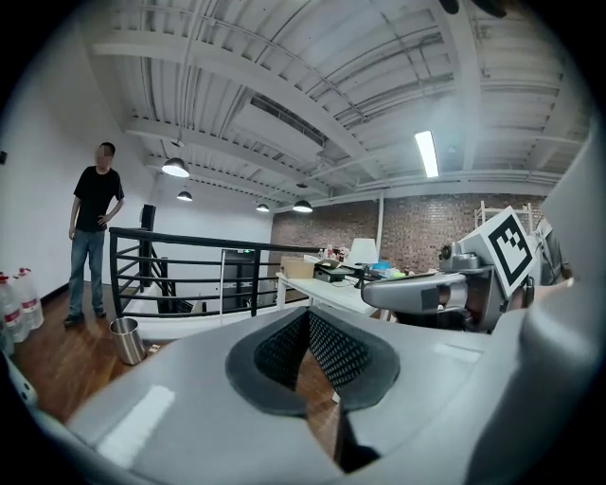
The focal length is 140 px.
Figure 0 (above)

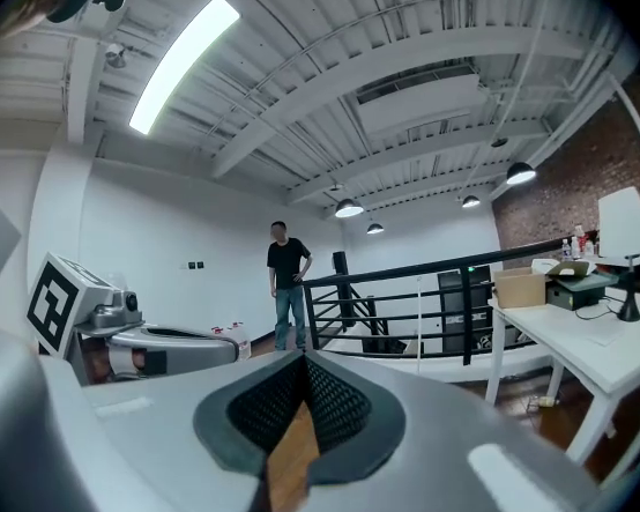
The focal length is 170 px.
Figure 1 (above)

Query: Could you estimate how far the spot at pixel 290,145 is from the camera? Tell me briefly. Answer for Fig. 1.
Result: 247 cm or so.
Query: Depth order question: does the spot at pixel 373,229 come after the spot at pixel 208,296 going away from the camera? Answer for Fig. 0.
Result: yes
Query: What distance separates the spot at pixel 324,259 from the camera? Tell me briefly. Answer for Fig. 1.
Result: 511 cm, roughly.
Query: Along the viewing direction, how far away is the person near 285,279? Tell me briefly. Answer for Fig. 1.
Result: 230 cm or so.
